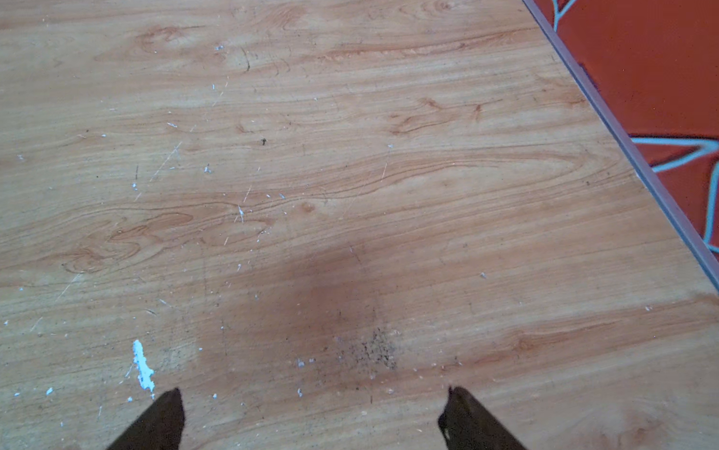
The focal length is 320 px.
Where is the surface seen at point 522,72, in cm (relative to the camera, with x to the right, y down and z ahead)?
(14.5, -13.1, 31.7)

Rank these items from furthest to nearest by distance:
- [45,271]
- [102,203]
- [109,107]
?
[109,107]
[102,203]
[45,271]

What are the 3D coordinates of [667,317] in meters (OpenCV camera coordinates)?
(0.198, 0.057, 0.243)

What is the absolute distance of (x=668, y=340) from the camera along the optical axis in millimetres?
236

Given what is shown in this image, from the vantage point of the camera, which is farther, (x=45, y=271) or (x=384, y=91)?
(x=384, y=91)

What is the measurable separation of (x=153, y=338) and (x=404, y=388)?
15.1cm

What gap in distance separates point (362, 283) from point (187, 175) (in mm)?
145

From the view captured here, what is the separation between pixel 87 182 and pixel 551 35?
514 millimetres

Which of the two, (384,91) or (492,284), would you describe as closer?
(492,284)

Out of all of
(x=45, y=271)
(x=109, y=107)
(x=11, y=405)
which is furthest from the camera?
(x=109, y=107)

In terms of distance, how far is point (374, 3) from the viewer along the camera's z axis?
32.5cm

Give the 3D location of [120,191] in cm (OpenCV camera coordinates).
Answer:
(-17.0, -2.2, 20.7)

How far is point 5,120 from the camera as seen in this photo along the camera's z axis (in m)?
0.212

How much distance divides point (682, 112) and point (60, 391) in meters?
0.514

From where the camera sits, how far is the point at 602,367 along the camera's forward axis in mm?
221

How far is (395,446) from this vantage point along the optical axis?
18.2cm

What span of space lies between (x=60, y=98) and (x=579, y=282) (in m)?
0.408

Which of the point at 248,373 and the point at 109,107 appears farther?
the point at 109,107

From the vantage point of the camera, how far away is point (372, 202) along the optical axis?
238mm

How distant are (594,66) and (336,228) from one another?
1.163ft

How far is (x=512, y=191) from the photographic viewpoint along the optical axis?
0.861 feet

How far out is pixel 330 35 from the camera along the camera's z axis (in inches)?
11.76

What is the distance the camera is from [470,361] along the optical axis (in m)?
0.207
